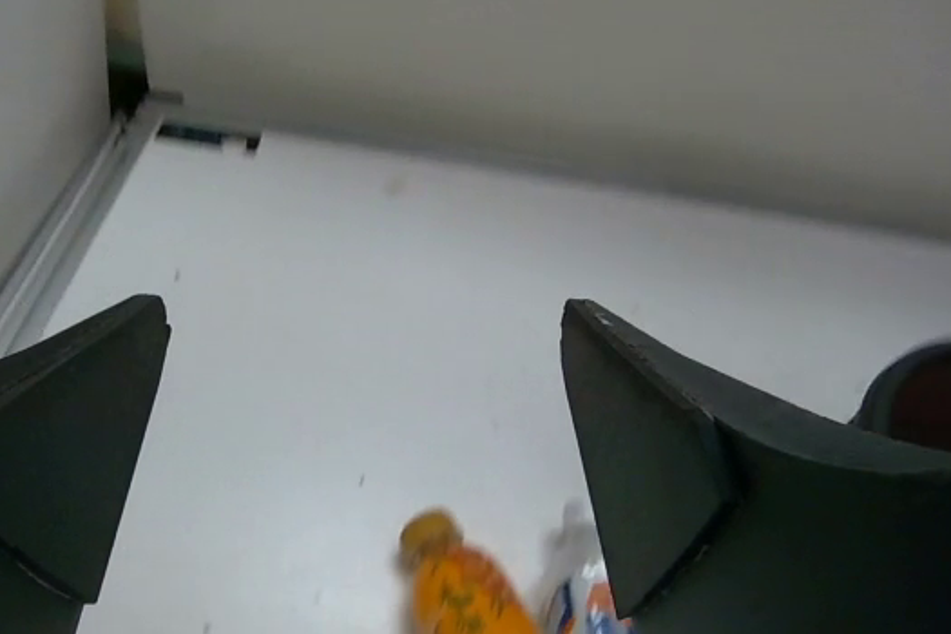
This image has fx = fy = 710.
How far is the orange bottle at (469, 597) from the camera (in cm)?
41.1
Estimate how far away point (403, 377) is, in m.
0.58
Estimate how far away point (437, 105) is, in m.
0.78
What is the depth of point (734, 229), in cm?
75.7
